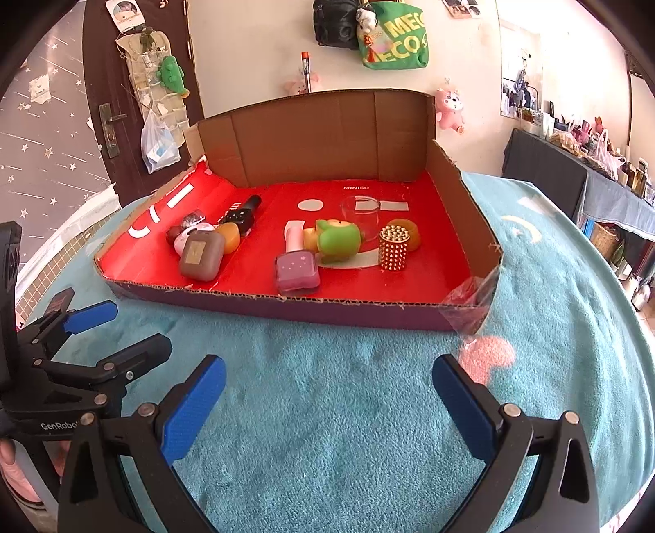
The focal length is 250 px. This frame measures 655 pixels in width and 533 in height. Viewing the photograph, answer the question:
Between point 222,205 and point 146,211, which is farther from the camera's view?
point 222,205

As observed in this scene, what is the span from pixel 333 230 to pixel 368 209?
0.374 ft

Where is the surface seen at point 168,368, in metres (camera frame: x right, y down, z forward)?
(-0.125, 0.065, 0.159)

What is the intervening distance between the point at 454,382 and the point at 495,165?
63.46 inches

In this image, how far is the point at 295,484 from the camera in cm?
10.2

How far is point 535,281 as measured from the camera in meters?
0.181

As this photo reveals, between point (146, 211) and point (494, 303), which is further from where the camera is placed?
point (146, 211)

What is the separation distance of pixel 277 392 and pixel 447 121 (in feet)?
4.561

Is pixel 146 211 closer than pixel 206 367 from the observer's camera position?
No

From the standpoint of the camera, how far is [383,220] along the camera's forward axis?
0.884 feet

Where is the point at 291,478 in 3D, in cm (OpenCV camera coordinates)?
(-2.0, 10.5, 10.5)

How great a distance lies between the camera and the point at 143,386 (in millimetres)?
146

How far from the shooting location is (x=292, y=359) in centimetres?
16.0

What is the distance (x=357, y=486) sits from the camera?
10.0 centimetres

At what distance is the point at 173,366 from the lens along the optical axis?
161 mm

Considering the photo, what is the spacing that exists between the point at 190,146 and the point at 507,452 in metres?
0.465

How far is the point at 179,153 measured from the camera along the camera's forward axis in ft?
3.418

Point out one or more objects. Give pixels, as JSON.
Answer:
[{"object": "door", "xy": [102, 103]}, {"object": "cluttered side table", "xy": [594, 172]}, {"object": "clear glass", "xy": [362, 219]}]
